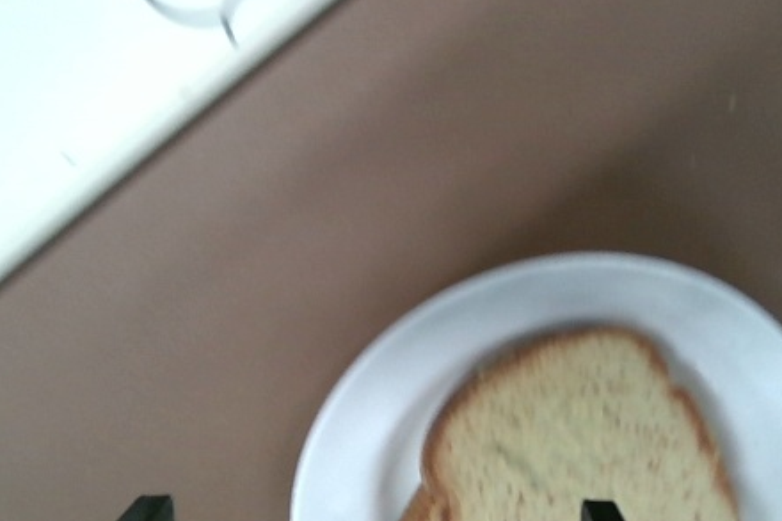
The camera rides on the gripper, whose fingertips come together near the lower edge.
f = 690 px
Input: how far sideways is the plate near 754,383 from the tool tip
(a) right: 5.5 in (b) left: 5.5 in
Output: a
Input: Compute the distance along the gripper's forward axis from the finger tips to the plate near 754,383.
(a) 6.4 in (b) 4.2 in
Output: b
